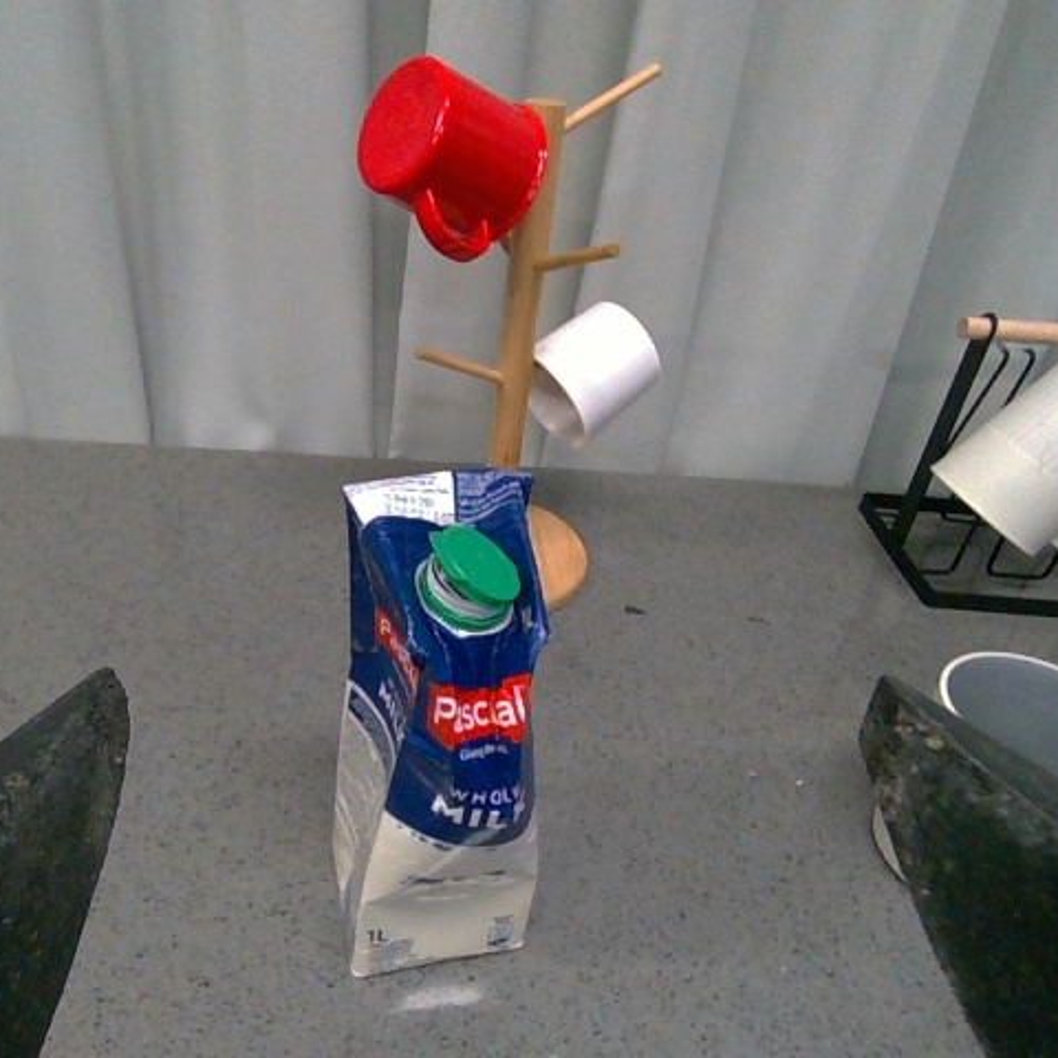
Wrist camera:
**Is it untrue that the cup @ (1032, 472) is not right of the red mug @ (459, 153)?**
yes

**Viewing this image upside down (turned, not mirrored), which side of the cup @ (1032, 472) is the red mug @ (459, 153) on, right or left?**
right

